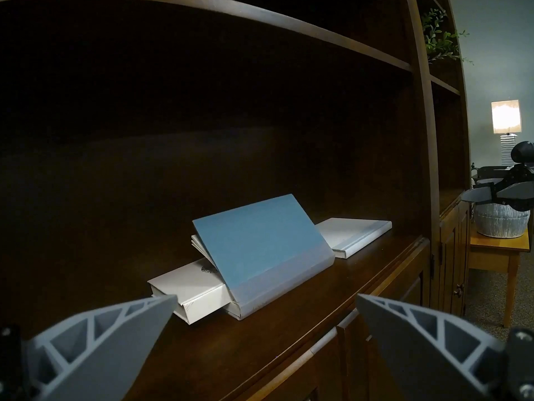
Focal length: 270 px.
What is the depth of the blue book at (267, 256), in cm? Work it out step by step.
Physical span: about 17.3 cm
Opposite edges: (241, 207), (286, 292)
Span in pixels = sqrt((286 - 241)^2 + (292 - 207)^2) = 96 px
Depth = focal length * physical span / span in pixels = 270 * 17.3 / 96 = 48.7 cm
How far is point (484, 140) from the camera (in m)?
2.188
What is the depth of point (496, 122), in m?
2.017
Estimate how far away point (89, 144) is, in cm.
40.6
